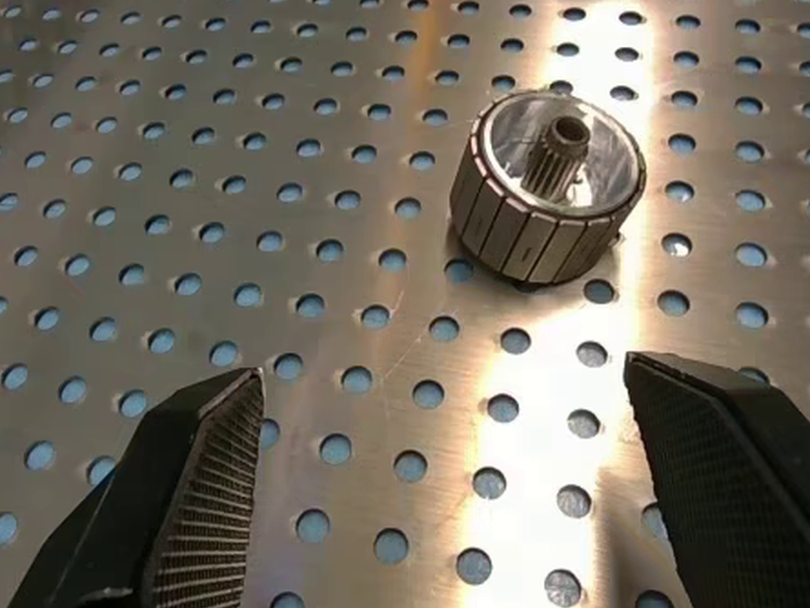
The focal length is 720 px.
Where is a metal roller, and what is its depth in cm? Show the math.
Location: (548, 184)
Edges: (491, 266), (591, 105)
Span in the image = √((591 - 491)² + (266 - 105)²) = 190 px
True span ≈ 4.0 cm
Distance from the camera = focal length · true span / span in the image = 720 · 4.0 / 190 = 15.2 cm
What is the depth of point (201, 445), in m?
0.079
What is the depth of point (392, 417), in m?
0.143
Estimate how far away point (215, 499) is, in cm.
8.0
